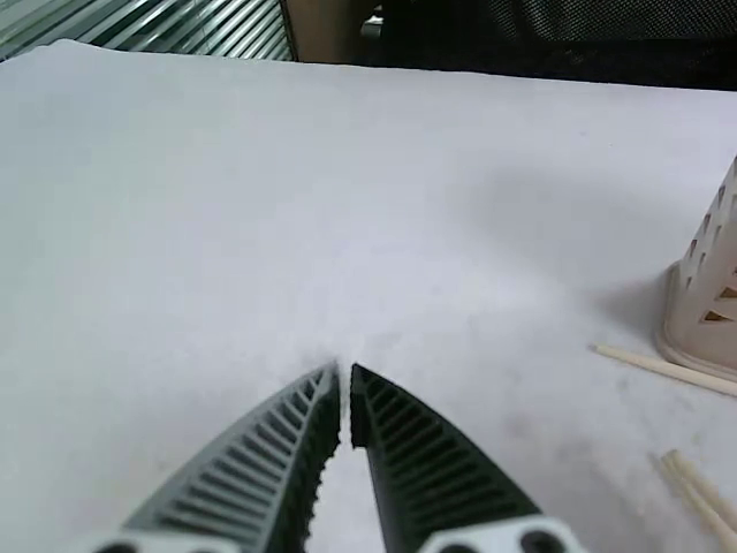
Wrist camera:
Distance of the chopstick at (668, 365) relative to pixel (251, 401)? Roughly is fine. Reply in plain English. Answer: The distance of pixel (251, 401) from the chopstick at (668, 365) is about 19 cm.
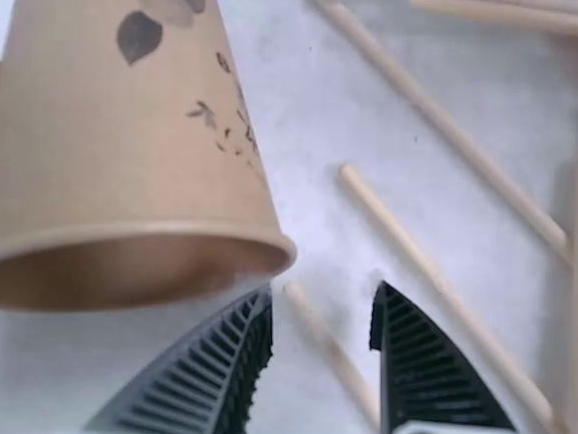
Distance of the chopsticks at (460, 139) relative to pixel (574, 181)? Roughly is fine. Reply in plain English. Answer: The distance of pixel (574, 181) from the chopsticks at (460, 139) is about 4 cm.
